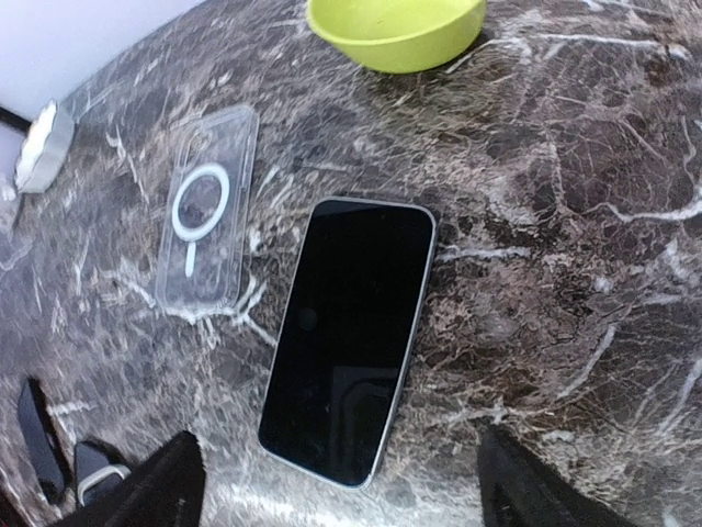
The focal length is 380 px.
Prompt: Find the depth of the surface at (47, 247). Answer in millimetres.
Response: ~382 mm

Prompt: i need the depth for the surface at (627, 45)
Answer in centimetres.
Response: ~15.7 cm

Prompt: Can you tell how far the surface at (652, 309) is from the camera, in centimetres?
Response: ~13.2 cm

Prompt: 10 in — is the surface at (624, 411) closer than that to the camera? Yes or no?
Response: Yes

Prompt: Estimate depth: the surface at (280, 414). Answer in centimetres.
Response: ~19.0 cm

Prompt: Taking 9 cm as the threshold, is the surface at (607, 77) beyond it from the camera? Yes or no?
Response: Yes

